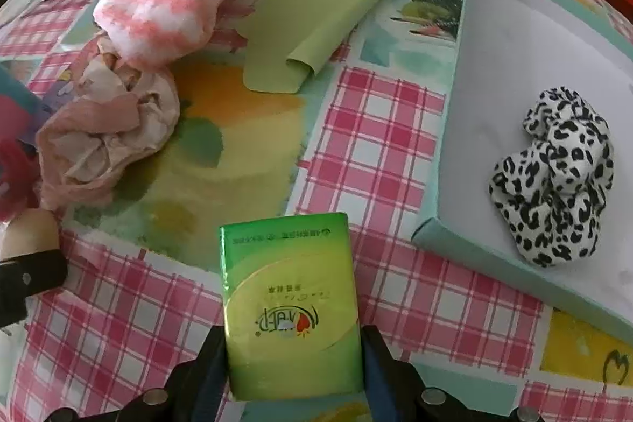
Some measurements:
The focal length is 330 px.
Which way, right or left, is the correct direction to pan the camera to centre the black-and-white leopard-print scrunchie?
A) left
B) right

B

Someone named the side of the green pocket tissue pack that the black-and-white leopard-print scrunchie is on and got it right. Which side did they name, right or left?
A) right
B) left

A

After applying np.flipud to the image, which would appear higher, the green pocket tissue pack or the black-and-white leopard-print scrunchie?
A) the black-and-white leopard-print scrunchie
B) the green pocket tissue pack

B

